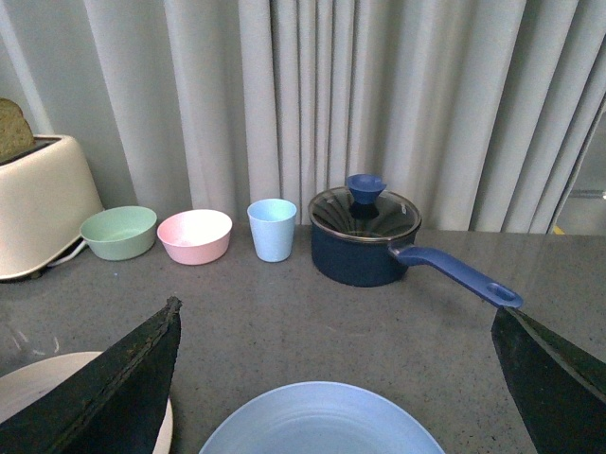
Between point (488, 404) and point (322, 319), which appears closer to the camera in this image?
point (488, 404)

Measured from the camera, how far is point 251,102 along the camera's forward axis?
0.589 meters

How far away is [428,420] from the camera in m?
0.374

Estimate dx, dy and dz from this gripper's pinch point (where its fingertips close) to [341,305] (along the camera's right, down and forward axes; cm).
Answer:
(4.4, 7.9, 42.1)

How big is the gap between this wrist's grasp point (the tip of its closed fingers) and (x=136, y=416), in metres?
0.051

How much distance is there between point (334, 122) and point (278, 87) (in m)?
0.104

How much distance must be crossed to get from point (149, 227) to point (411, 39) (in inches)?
19.78

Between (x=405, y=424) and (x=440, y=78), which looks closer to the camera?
(x=405, y=424)

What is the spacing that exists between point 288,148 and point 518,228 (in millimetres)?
458

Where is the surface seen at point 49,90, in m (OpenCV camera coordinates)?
(-0.411, -0.229, 0.604)

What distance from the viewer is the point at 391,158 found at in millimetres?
666

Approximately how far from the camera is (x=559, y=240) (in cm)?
68.3

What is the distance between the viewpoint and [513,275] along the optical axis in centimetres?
59.3

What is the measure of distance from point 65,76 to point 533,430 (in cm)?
74.5

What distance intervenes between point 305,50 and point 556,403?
558 millimetres

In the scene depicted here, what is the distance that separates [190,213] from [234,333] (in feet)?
0.883

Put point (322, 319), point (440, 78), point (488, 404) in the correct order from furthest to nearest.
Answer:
point (440, 78), point (322, 319), point (488, 404)

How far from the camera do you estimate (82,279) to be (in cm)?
56.4

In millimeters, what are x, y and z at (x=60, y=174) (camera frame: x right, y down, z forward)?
(-383, -90, 589)

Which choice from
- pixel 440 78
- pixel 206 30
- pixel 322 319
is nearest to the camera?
pixel 322 319

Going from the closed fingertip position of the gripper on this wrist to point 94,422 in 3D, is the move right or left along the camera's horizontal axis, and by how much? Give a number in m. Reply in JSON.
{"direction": "left", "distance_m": 0.045}

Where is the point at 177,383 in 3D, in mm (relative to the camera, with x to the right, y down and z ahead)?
(-137, 165, 407)

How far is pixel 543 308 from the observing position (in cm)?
52.5

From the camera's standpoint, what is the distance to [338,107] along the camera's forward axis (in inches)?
23.44

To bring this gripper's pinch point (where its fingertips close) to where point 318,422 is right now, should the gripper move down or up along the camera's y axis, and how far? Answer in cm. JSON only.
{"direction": "down", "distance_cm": 16.0}

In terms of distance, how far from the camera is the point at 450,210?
2.286 feet

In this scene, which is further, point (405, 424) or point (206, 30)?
point (206, 30)
